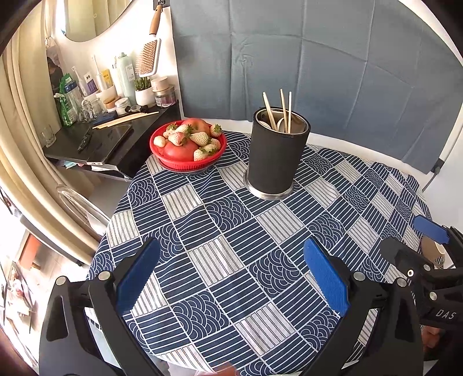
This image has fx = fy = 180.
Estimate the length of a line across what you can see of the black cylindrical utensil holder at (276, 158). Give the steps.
True size ≈ 9.6 cm
Edges: (249, 151), (300, 158)
Apparent size = √((300 − 249)² + (158 − 151)²) = 51 px
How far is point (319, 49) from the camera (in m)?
0.33
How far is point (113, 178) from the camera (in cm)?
49.5
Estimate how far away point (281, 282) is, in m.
0.26
